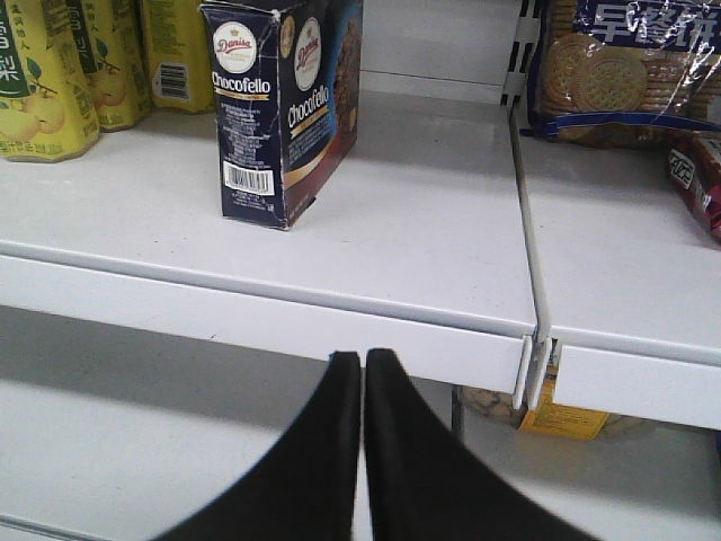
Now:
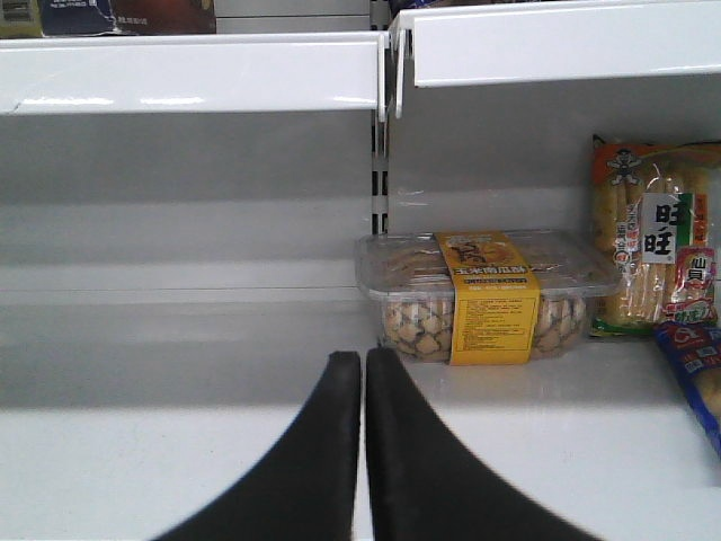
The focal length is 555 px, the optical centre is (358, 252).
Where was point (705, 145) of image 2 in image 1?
out of view
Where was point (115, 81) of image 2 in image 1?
[294, 330]
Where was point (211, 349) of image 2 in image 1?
[306, 369]
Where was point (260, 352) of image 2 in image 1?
hidden
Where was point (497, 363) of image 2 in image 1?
[563, 440]
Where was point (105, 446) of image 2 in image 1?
[220, 466]
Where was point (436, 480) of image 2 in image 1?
on the gripper
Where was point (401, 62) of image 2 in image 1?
[543, 368]
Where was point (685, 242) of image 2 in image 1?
out of view
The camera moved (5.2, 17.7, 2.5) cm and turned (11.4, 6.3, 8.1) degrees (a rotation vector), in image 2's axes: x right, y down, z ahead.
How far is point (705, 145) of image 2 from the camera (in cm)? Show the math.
Match in image 1: out of view, so can't triangulate
Depth by eye: about 58.3 cm
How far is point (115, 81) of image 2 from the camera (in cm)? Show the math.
Match in image 1: (294, 330)
Lens distortion: small
Without the rotation = (294, 330) rotated by (-11.4, -6.3, -8.1) degrees = (247, 463)
Shift in y = 463 - 81 = 382 px
Pixels from centre = 463 - 252 = 211 px
Depth = (focal length * move down - pixels from centre * move ahead) / shift = (555 * 17.7 - 211 * 2.5) / 382 = (9823.5 - 527.5) / 382 = 9296 / 382 = 24.3 cm
